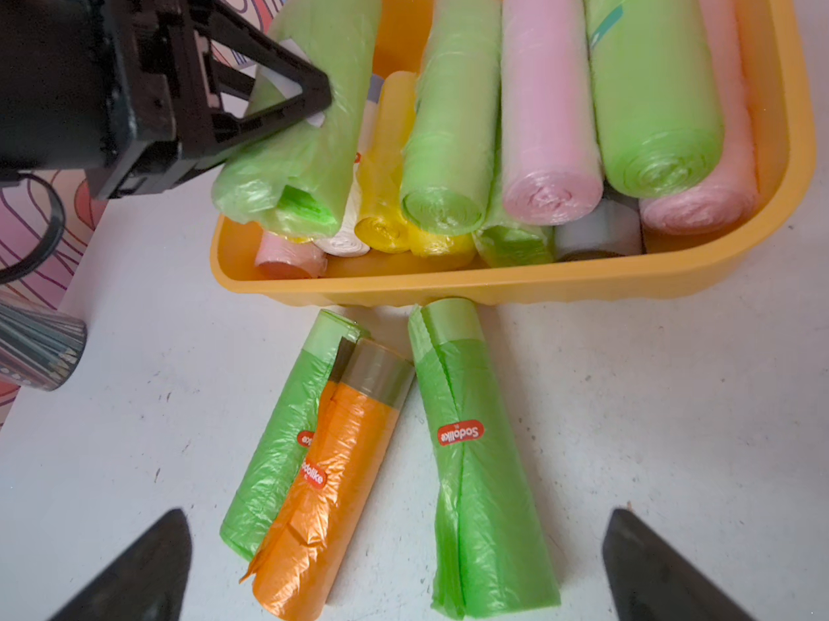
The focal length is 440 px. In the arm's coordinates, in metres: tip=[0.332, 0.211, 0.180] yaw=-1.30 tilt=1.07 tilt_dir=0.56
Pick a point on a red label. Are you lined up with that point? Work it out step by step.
Red label: at (467, 429)
Spot straight below the gripper: (538, 552)
Gap right in the image ≈ -0.025 m
Gap up in the image ≈ 0.052 m
Image right, in the arm's axes = (cos(yaw), sin(yaw)) = (cos(-1.30), sin(-1.30)) = (0.267, -0.964)
Image up, in the arm's axes = (-sin(yaw), cos(yaw)) = (0.964, 0.267)
Move = gap right × image right + gap up × image up = -0.025 × (0.267, -0.964) + 0.052 × (0.964, 0.267) = (0.043, 0.038) m
New position = tip + move = (0.332, 0.211) + (0.043, 0.038) = (0.375, 0.249) m
Distance to move = √(0.043² + 0.038²) = 0.057 m
Lined up (within 0.02 m)? 0.057 ≥ 0.02, so no
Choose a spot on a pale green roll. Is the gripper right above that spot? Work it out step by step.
Pale green roll: at (656, 103)
Spot straight below the gripper: (538, 552)
Gap right in the image ≈ 0.089 m
Gap up in the image ≈ 0.155 m
Image right, in the arm's axes = (cos(yaw), sin(yaw)) = (cos(-1.30), sin(-1.30)) = (0.267, -0.964)
Image up, in the arm's axes = (-sin(yaw), cos(yaw)) = (0.964, 0.267)
Move = gap right × image right + gap up × image up = 0.089 × (0.267, -0.964) + 0.155 × (0.964, 0.267) = (0.173, -0.044) m
New position = tip + move = (0.332, 0.211) + (0.173, -0.044) = (0.505, 0.167) m
Distance to move = √(0.173² + (-0.044)²) = 0.179 m
Lined up (within 0.02 m)? 0.179 ≥ 0.02, so no
